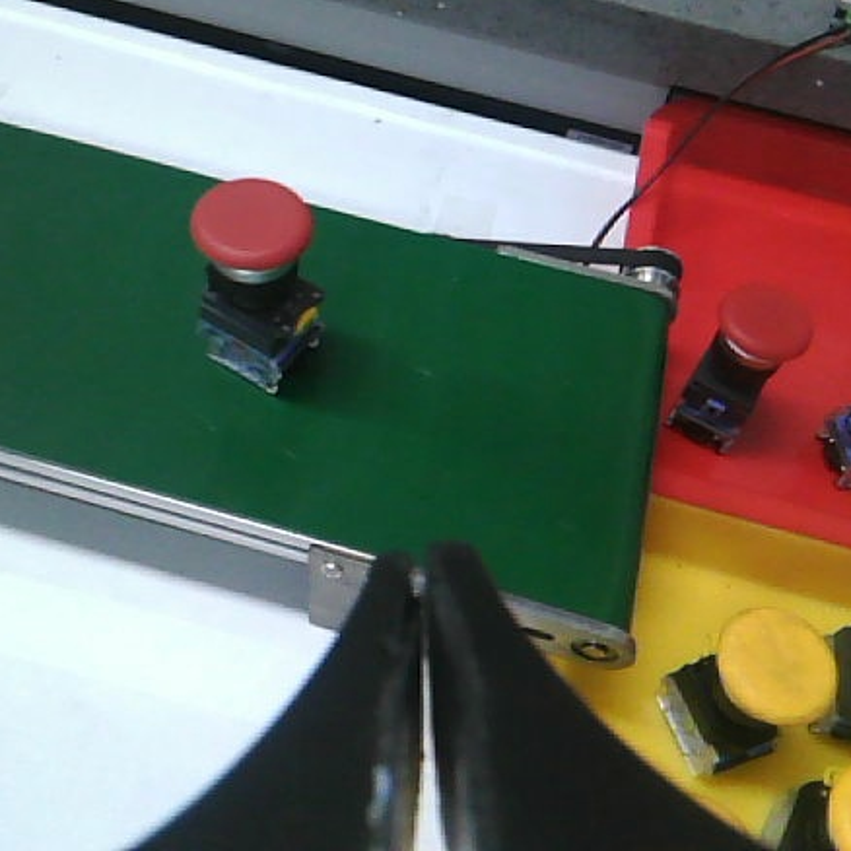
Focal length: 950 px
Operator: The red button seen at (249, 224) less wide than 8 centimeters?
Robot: Yes.
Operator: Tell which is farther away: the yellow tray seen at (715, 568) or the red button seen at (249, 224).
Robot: I'd go with the yellow tray.
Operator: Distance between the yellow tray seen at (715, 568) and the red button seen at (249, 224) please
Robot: ~24.1 centimeters
